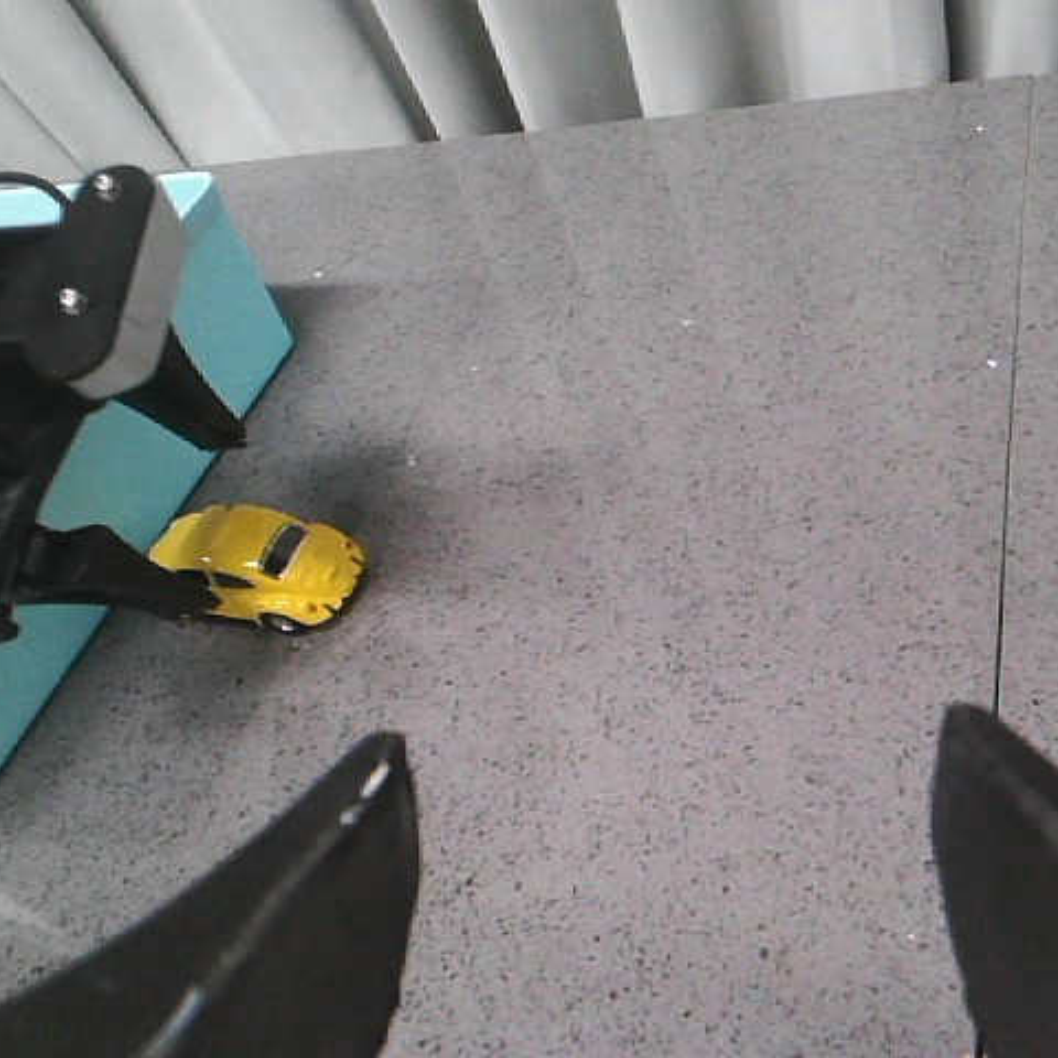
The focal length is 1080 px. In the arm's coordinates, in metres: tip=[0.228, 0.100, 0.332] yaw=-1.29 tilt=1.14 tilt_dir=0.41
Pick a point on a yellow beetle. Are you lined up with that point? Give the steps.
Yellow beetle: at (281, 571)
Where the gripper would land if it went straight down: below the picture
Error right in the picture ≈ -0.219 m
Error up in the picture ≈ 0.229 m
Picture right, in the arm's axes = (cos(yaw), sin(yaw)) = (cos(-1.29), sin(-1.29)) = (0.277, -0.961)
Picture up, in the arm's axes = (-sin(yaw), cos(yaw)) = (0.961, 0.277)
Move = error right × picture right + error up × picture up = -0.219 × (0.277, -0.961) + 0.229 × (0.961, 0.277) = (0.159, 0.274) m
Goal = tip + move = (0.228, 0.100) + (0.159, 0.274) = (0.387, 0.374) m
Length of the move = √(0.159² + 0.274²) = 0.317 m
Lined up (within 0.02 m)? 0.317 ≥ 0.02, so no
